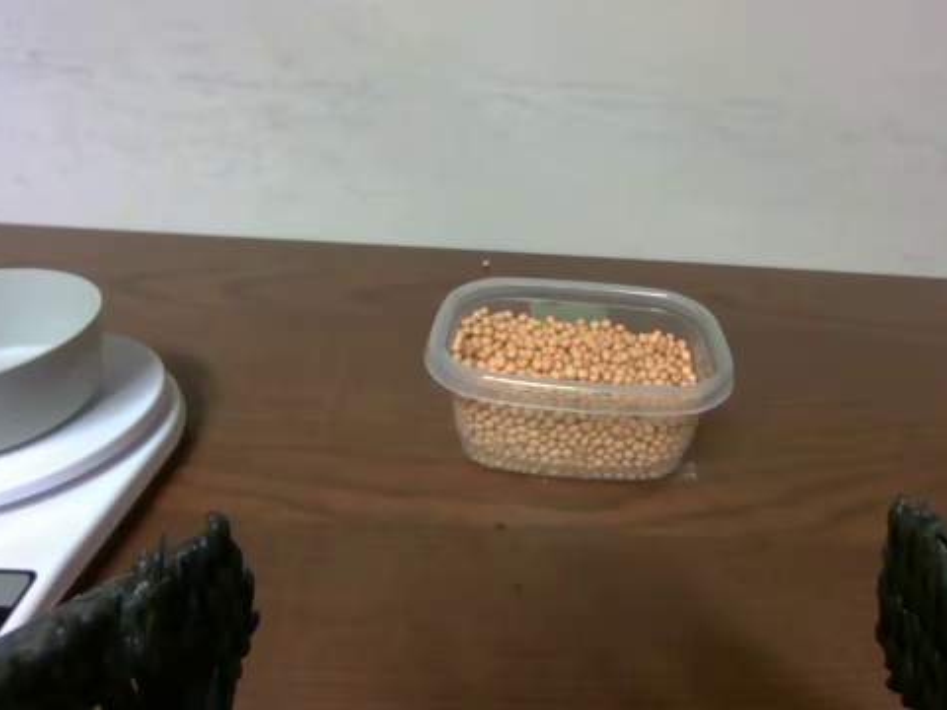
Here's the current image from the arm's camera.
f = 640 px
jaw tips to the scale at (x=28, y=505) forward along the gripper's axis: 15.5 cm.
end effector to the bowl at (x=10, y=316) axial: 23.9 cm.
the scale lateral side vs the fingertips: Left.
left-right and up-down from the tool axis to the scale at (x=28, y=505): Left: 23.3 cm, down: 10.8 cm.
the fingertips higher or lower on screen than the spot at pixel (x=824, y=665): Higher.
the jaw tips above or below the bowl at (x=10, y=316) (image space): Below.
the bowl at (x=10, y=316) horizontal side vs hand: Left.
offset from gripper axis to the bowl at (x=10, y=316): Left: 28.7 cm, down: 5.1 cm.
